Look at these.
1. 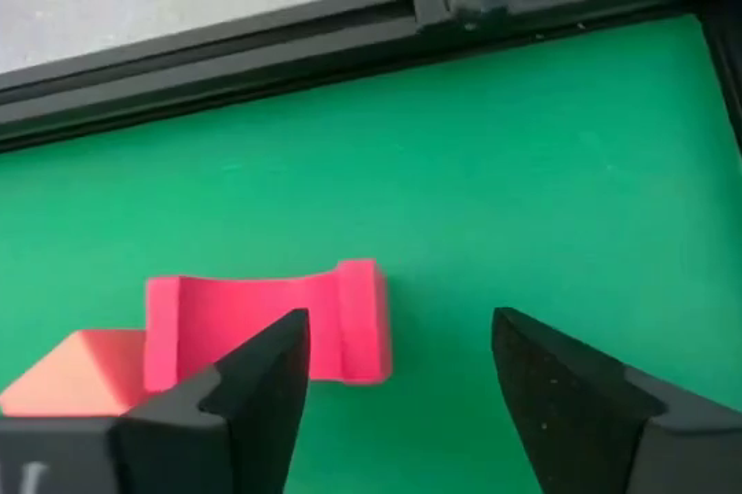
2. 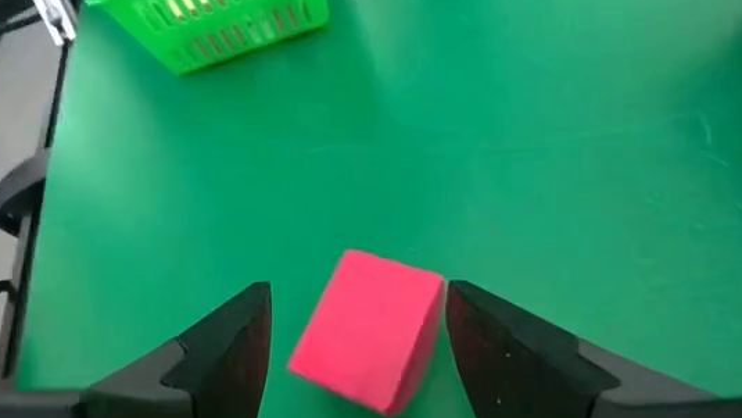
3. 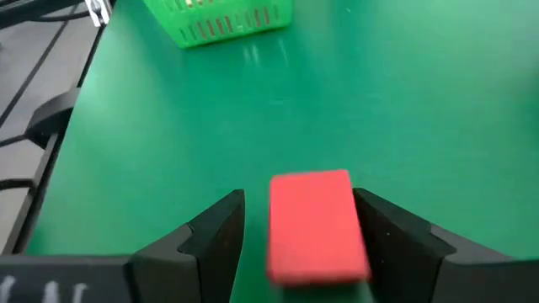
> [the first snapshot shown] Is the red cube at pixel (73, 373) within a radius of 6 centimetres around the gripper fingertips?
no
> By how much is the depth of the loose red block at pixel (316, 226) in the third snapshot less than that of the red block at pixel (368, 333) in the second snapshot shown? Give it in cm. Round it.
3 centimetres
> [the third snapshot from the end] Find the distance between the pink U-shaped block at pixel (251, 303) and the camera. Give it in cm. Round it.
12 centimetres
